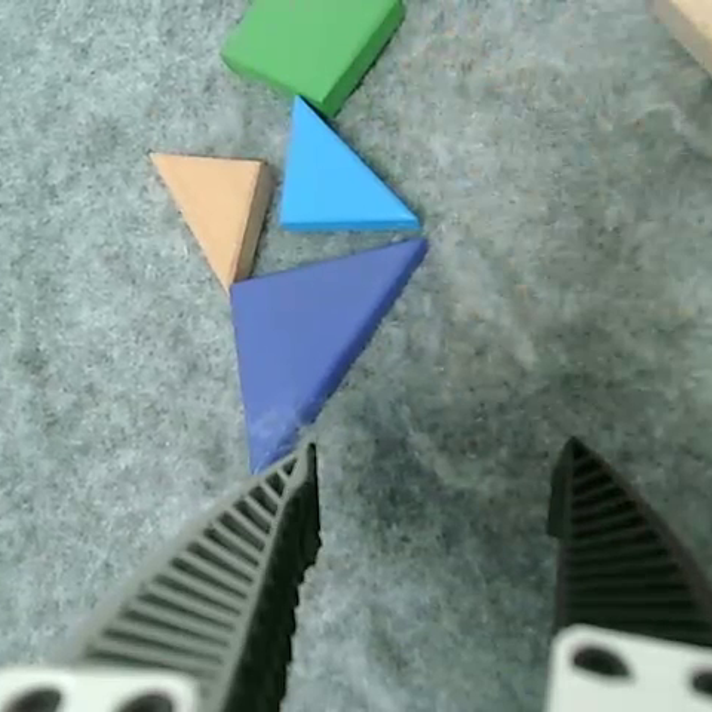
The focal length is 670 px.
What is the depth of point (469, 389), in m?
0.135
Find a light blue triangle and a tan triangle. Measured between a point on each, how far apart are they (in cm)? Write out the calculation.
Light blue triangle: pixel (333, 181), depth ≈ 14.5 cm
Tan triangle: pixel (218, 208), depth ≈ 15.0 cm
Offset across the image ≈ 2.6 cm
Depth offset = 15.0 - 14.5 = 0.5 cm
Distance = √(offset across the image² + depth offset²) = √(2.6² + 0.5²) = 2.6 cm
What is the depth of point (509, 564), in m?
0.126
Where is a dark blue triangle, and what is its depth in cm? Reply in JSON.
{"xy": [306, 330], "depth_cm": 13.6}
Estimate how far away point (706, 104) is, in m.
0.136
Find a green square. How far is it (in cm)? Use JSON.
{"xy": [312, 43], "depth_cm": 15.4}
